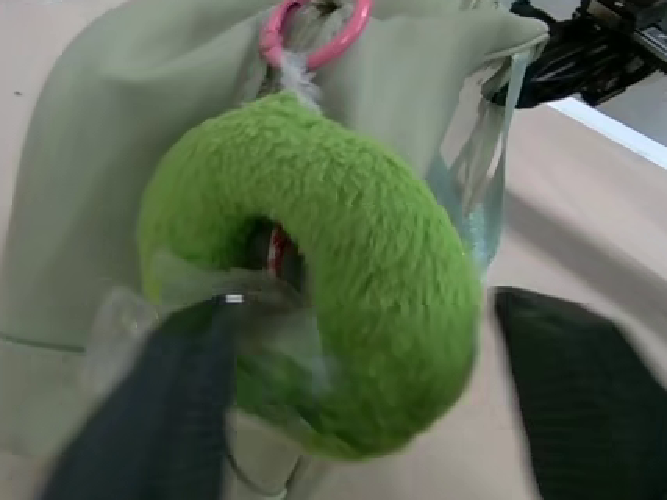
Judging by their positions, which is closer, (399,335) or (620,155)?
(399,335)

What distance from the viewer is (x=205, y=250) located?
0.11 m

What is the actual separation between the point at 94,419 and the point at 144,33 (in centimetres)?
11.4

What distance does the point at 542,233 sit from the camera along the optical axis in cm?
44.9

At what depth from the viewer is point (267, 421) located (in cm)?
10.5

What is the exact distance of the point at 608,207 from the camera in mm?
529

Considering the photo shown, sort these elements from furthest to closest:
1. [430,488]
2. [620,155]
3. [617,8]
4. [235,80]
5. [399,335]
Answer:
[620,155]
[617,8]
[430,488]
[235,80]
[399,335]

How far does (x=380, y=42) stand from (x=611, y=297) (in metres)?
0.32

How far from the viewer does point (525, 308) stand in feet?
0.29

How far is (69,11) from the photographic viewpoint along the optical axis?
0.46 meters

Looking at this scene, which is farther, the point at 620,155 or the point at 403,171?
the point at 620,155

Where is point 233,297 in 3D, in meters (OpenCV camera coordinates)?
(-0.016, 0.008, 0.098)

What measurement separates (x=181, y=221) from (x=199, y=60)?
0.160ft

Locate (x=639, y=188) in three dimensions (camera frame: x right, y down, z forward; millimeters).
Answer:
(292, -59, 598)

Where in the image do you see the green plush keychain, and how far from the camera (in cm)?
(328, 280), 9.2 cm

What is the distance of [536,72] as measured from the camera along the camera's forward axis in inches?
12.22

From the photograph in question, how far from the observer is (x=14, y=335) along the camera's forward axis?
0.16 meters
